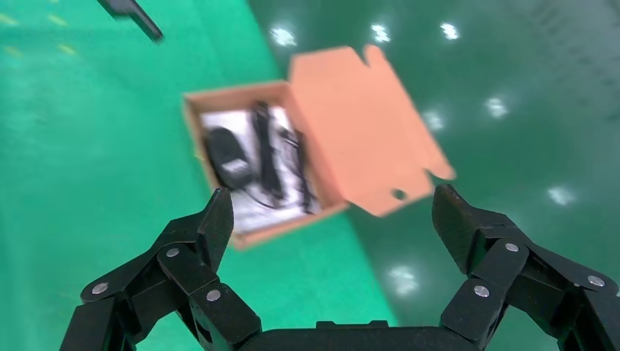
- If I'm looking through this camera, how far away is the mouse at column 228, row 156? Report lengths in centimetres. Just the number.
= 48.9
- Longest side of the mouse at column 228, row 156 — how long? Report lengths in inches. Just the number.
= 4.2
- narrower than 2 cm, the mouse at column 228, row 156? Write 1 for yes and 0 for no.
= 0
